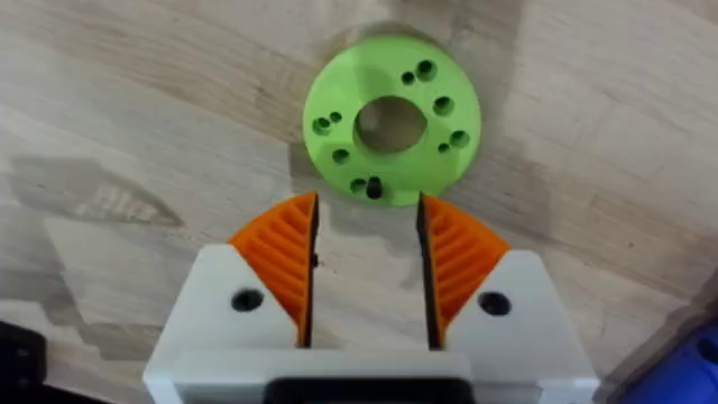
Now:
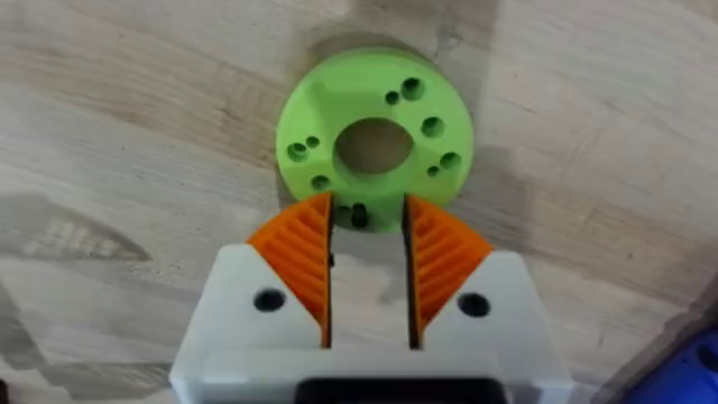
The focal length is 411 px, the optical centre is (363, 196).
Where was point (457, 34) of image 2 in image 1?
[469, 25]
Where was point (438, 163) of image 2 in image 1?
[447, 140]
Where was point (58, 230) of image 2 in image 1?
[105, 194]
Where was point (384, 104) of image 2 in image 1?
[400, 84]
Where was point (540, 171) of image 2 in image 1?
[544, 156]
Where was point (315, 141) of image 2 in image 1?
[338, 117]
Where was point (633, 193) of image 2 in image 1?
[633, 182]
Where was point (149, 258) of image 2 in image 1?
[183, 224]
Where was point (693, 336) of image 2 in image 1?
[696, 330]
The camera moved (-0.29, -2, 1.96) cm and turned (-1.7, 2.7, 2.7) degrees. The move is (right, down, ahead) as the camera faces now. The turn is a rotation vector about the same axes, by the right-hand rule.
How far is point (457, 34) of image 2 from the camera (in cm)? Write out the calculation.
Match in image 1: (469, 25)
Lens distortion: small
Corrected for the turn = (469, 25) rotated by (1.7, -2.7, -2.7) degrees = (441, 8)
Shift in y = 8 − 34 = -26 px
Pixels from centre = 8 − 196 = -188 px
Depth = (focal length × move down − pixels from centre × move ahead) / shift = (411 × (-2) − (-188) × 1.96) / (-26) = (-822 − (-368.48)) / (-26) = -453.52 / (-26) = 17.4 cm
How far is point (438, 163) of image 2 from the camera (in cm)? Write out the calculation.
Match in image 1: (447, 140)
Lens distortion: small
Corrected for the turn = (447, 140) rotated by (1.7, -2.7, -2.7) degrees = (424, 125)
Shift in y = 125 − 163 = -38 px
Pixels from centre = 125 − 196 = -71 px
Depth = (focal length × move down − pixels from centre × move ahead) / shift = (411 × (-2) − (-71) × 1.96) / (-38) = (-822 − (-139.16)) / (-38) = -682.84 / (-38) = 18.0 cm
